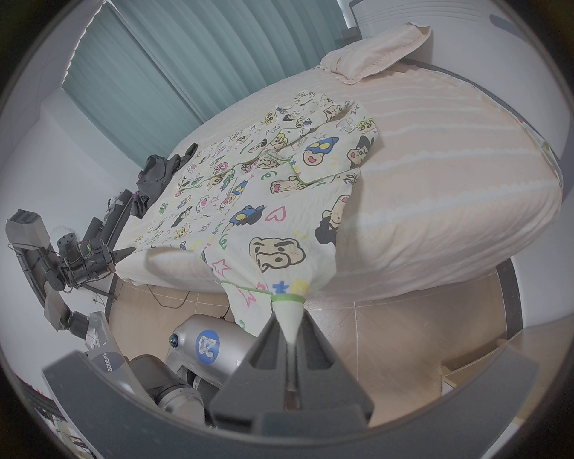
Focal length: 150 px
What depth does the camera see the surface at (x=404, y=333) at? Roughly is fine. Answer in a sentence.
Judging by eye, the surface at (x=404, y=333) is 353 millimetres from the camera.
Which sits in front relative to the camera, the surface at (x=192, y=338) or the surface at (x=414, y=226)? Answer in a sentence.
When the surface at (x=192, y=338) and the surface at (x=414, y=226) are compared by distance to the camera, the closer is the surface at (x=414, y=226).
i need the depth for the surface at (x=380, y=196)
Roughly is fine. Answer in a sentence.
The surface at (x=380, y=196) sits 165 millimetres from the camera.
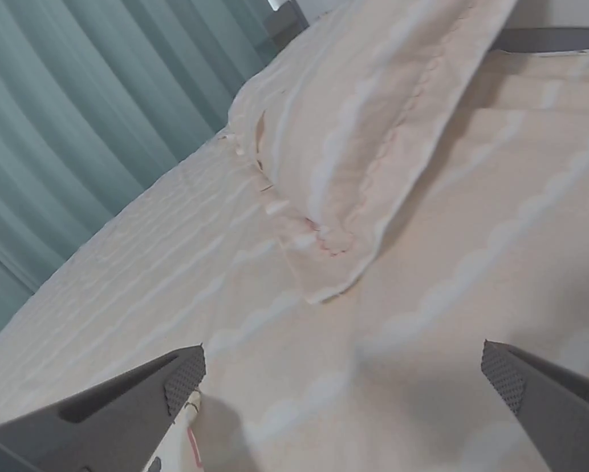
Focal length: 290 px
What depth does the camera see the surface at (x=263, y=88) at? Roughly is fine. Answer in a sentence.
Judging by eye, the surface at (x=263, y=88) is 499 millimetres from the camera.
Which sits in front relative to the camera, the surface at (x=441, y=333) or the surface at (x=516, y=445)? Answer in a sentence.
When the surface at (x=441, y=333) and the surface at (x=516, y=445) are compared by distance to the camera, the closer is the surface at (x=516, y=445).
i need the depth for the surface at (x=536, y=311)
Roughly is fine. Answer in a sentence.
The surface at (x=536, y=311) sits 114 millimetres from the camera.
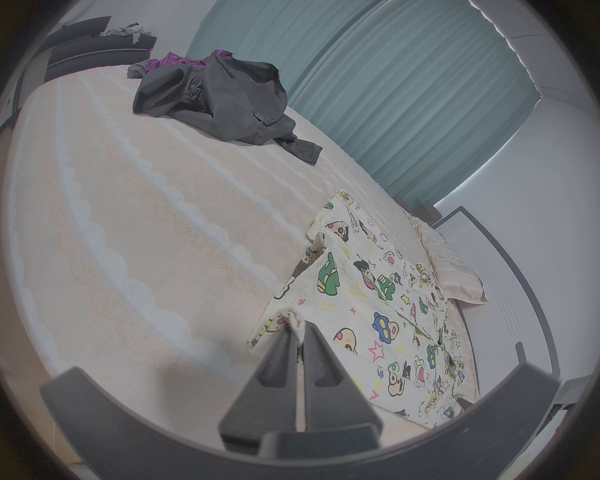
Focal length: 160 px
What depth does the camera see the surface at (x=202, y=282) at? Roughly is fine. Answer in a sentence.
Judging by eye, the surface at (x=202, y=282) is 103 millimetres from the camera.
Which sits in front relative to the camera, the surface at (x=341, y=291) or the surface at (x=415, y=261)? Answer in a sentence.
When the surface at (x=341, y=291) and the surface at (x=415, y=261) are compared by distance to the camera, the closer is the surface at (x=341, y=291).
i need the depth for the surface at (x=430, y=357)
Roughly is fine. Answer in a sentence.
The surface at (x=430, y=357) sits 212 millimetres from the camera.
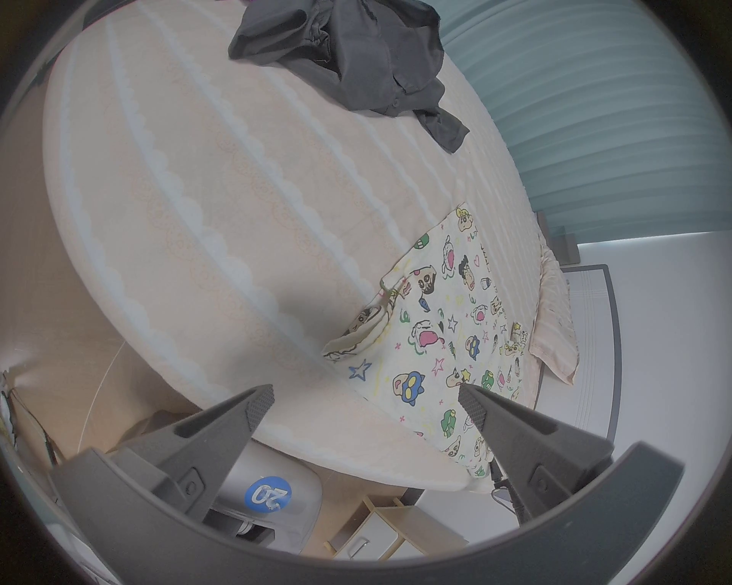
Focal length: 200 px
What depth does the camera see the surface at (x=430, y=375) at? Roughly is fine. Answer in a sentence.
Judging by eye, the surface at (x=430, y=375) is 234 millimetres from the camera.
Which sits in front relative to the camera, the surface at (x=514, y=354) or the surface at (x=220, y=151)? Answer in a sentence.
When the surface at (x=514, y=354) and the surface at (x=220, y=151) are compared by distance to the camera, the closer is the surface at (x=220, y=151).
i need the depth for the surface at (x=248, y=298)
Roughly is fine. Answer in a sentence.
The surface at (x=248, y=298) sits 132 millimetres from the camera.
